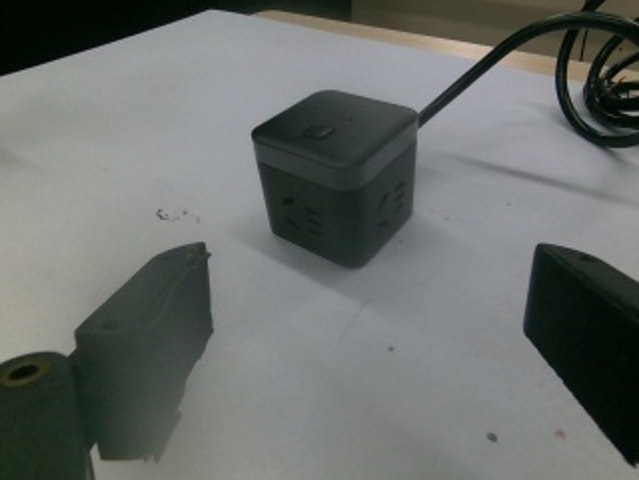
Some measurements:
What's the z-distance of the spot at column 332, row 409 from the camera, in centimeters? 15.4 cm from the camera.
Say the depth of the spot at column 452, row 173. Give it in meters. I'd estimate 0.256 m.
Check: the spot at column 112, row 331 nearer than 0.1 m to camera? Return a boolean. true
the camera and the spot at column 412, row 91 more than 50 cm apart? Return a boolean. false
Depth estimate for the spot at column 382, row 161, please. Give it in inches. Roughly 7.1 in from the viewpoint.
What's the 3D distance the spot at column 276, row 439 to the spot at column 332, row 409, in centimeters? My estimate is 2.2 cm.
